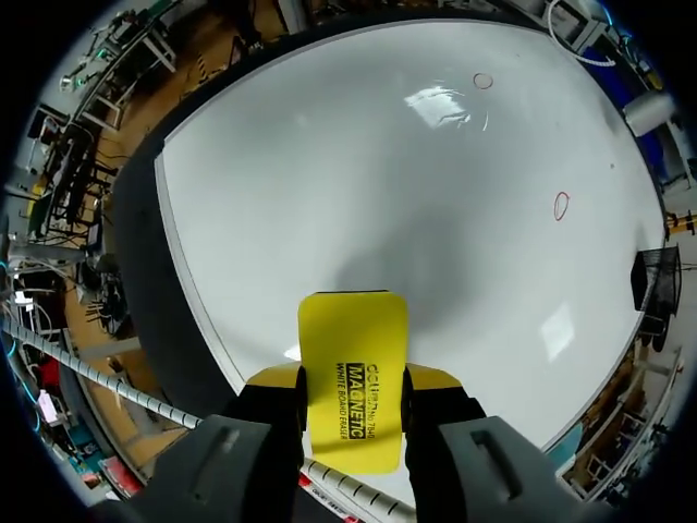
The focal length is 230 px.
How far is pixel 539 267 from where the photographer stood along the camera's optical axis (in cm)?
15.2

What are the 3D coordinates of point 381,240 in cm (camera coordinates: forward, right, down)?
(16.2, 1.9, -1.9)

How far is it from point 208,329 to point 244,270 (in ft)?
0.218

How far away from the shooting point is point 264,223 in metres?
0.168

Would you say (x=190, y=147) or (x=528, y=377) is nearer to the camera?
(x=528, y=377)

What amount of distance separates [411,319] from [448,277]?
0.135 ft

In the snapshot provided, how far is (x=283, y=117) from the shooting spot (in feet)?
0.568

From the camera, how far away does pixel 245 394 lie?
0.069 m

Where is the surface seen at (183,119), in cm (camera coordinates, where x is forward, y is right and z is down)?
(18.5, -21.9, -18.9)

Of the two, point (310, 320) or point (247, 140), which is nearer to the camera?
point (310, 320)

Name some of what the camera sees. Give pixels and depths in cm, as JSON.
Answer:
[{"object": "eraser", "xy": [351, 376], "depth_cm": 9.1}]

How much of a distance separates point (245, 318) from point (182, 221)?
11.8 centimetres

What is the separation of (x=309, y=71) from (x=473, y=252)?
24.1cm

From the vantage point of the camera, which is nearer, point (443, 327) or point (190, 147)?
point (443, 327)

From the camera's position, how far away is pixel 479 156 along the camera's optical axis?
0.525ft

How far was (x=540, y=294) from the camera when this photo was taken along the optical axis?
15.1cm

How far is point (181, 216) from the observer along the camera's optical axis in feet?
0.575

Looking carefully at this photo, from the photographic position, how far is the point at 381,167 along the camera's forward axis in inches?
6.48
